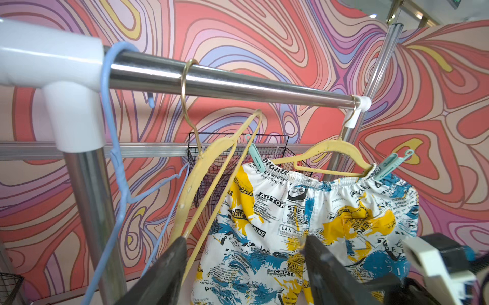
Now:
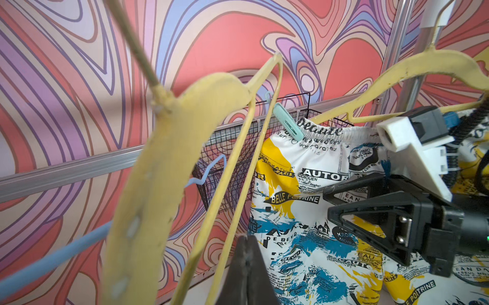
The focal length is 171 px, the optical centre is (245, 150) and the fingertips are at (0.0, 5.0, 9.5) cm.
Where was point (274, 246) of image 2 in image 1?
[228, 244]
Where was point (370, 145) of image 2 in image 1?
[304, 186]
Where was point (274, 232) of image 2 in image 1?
[230, 234]
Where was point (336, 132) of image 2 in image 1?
[285, 172]
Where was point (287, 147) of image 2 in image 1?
[252, 174]
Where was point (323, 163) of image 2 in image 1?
[273, 191]
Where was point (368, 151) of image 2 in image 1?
[302, 190]
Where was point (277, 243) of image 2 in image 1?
[231, 242]
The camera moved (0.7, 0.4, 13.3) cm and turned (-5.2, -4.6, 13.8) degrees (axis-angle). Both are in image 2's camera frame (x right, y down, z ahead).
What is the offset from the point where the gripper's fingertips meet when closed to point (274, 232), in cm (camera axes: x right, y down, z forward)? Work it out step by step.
In image 1: (230, 234)
Lens distortion: small, but non-square pixels can throw off triangulation
Depth by eye ≈ 31.8 cm
Right of the camera ≈ 5.4 cm
Down from the camera ≈ 14.5 cm
Offset = (right, down, depth) - fingertips = (5.4, 14.5, 31.8) - (0.0, 5.0, 9.5) = (5.4, 9.5, 22.3) cm
Would the fingertips close on that exact spot? no
